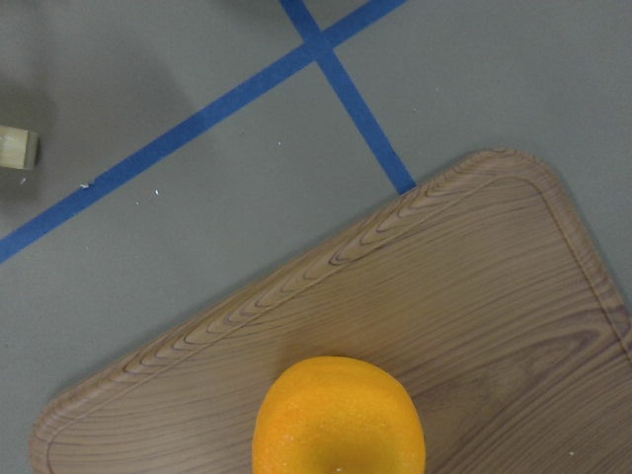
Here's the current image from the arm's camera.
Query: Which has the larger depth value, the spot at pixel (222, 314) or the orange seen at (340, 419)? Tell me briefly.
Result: The spot at pixel (222, 314) is the more distant one.
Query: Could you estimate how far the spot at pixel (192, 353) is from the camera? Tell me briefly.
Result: The spot at pixel (192, 353) sits about 223mm away.
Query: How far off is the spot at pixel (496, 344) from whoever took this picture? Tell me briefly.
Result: Maybe 225mm.
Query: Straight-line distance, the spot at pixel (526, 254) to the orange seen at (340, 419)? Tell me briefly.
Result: 120mm
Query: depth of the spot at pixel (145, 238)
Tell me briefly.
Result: Roughly 232mm.
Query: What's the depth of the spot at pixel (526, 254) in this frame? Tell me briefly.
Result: About 222mm from the camera.
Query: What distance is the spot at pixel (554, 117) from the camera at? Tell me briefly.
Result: Somewhere near 230mm.
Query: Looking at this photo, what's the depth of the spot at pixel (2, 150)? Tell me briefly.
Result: Depth: 210mm.
